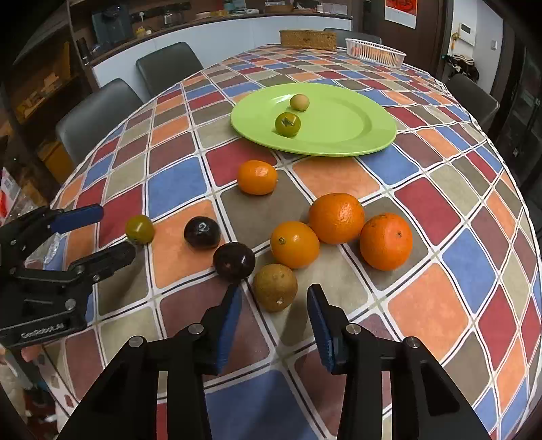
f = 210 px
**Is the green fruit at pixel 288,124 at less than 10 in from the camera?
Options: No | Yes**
Yes

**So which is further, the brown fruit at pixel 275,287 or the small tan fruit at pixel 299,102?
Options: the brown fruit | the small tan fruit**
the small tan fruit

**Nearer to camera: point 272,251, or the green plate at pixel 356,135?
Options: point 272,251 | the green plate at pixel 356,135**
point 272,251

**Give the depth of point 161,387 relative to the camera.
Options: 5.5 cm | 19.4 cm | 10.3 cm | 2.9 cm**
10.3 cm

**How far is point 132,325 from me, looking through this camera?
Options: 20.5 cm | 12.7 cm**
12.7 cm

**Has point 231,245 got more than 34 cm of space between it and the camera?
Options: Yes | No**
No

